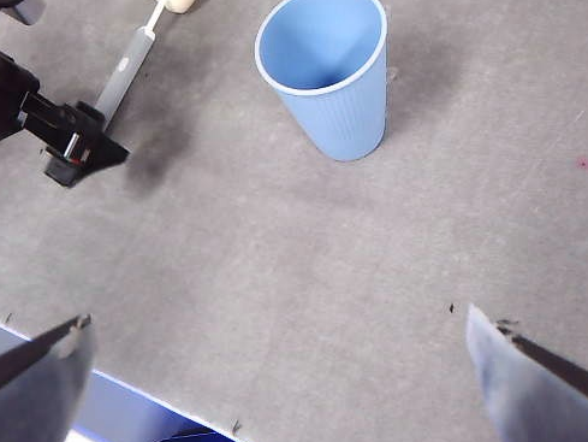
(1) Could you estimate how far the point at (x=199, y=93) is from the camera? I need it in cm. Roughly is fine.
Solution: 48cm
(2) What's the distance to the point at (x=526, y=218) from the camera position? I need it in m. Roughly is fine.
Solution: 0.36m
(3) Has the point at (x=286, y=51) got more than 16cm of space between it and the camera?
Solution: Yep
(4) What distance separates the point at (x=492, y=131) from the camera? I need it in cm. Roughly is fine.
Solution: 39cm
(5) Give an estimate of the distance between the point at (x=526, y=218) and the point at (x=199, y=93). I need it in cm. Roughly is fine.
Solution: 29cm
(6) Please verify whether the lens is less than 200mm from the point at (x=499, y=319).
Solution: Nope
